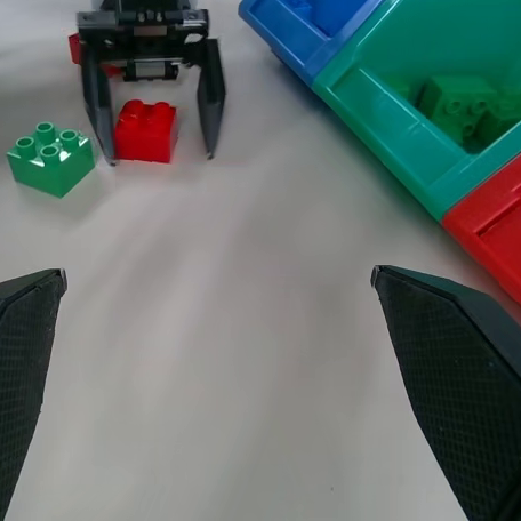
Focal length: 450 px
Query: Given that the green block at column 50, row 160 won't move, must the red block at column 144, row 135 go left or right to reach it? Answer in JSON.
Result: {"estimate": "left"}
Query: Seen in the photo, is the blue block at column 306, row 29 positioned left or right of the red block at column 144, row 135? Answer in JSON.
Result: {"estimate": "right"}
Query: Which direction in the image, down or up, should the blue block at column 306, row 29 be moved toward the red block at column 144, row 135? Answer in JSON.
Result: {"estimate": "down"}
